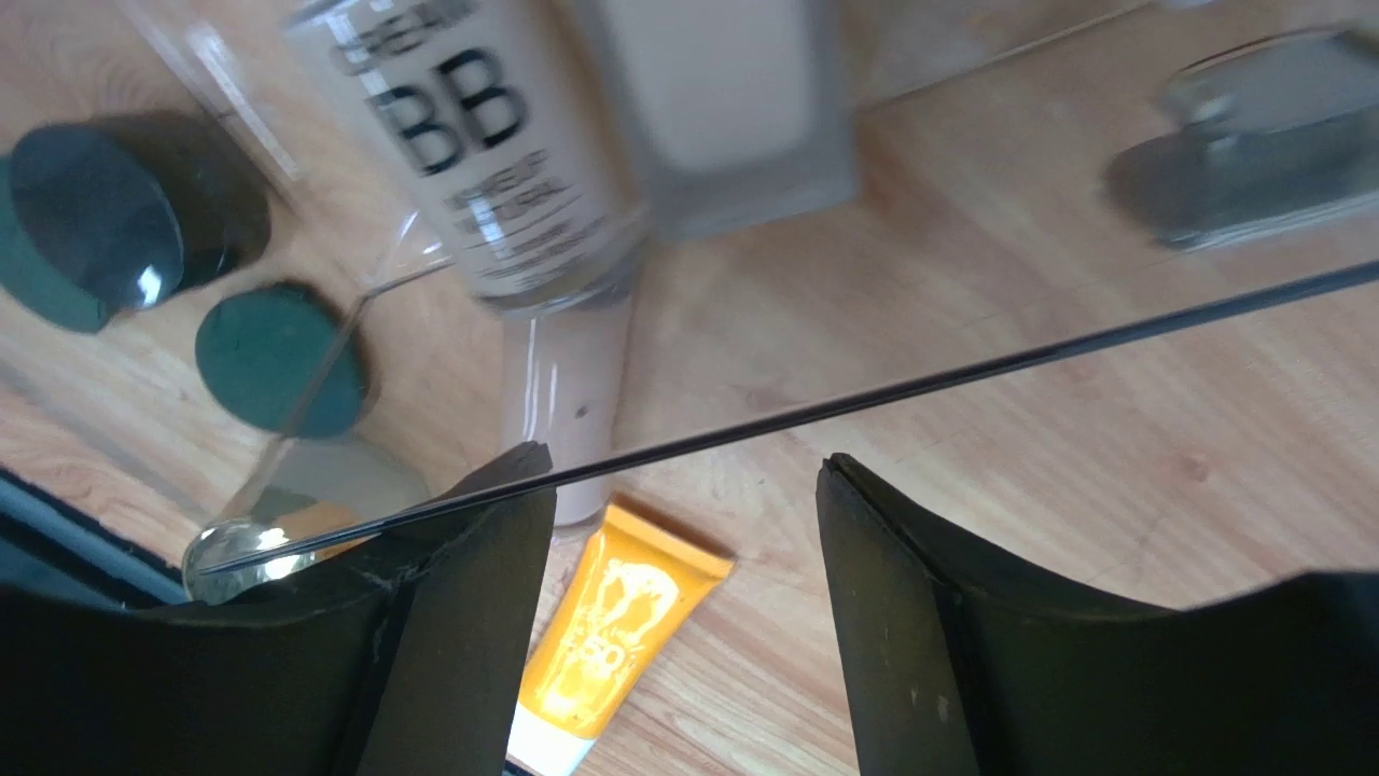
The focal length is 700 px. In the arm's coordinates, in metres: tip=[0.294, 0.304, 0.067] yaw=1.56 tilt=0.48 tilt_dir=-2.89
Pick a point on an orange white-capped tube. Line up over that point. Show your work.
Orange white-capped tube: pixel (649, 574)
Where the gripper would land: (703, 373)
Gap right in the picture ≈ -0.016 m
Gap up in the picture ≈ -0.065 m
Picture right, in the arm's axes = (cos(yaw), sin(yaw)) = (cos(1.56), sin(1.56)) = (0.011, 1.000)
Picture up, in the arm's axes = (-sin(yaw), cos(yaw)) = (-1.000, 0.011)
Move = gap right × picture right + gap up × picture up = -0.016 × (0.011, 1.000) + (-0.065) × (-1.000, 0.011) = (0.065, -0.017) m
New position = tip + move = (0.294, 0.304) + (0.065, -0.017) = (0.359, 0.287) m
Distance to move = √(0.065² + (-0.017)²) = 0.067 m
Lined up already (within 0.02 m)? 0.067 ≥ 0.02, so no
